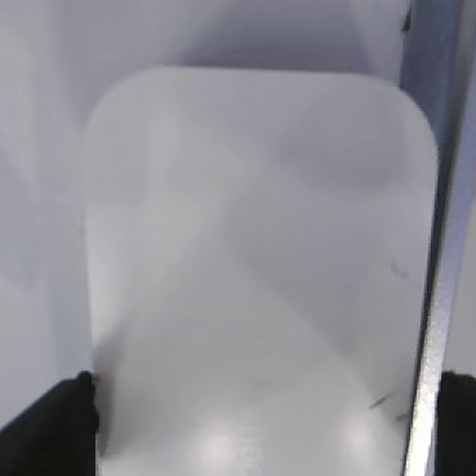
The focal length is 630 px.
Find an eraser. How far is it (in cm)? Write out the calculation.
Pixel: (256, 323)
Endpoints: (93, 343), (416, 343)
Size in the image = 416 - 93 = 323 px
Actual size ~ 5.6 cm
Distance from the camera = focal length * actual size / size in the image = 630 * 5.6 / 323 = 10.9 cm
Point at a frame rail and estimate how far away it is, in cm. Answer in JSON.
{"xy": [443, 298], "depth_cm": 14.7}
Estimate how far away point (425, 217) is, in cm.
10.4
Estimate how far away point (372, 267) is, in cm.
10.6
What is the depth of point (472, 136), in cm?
13.5
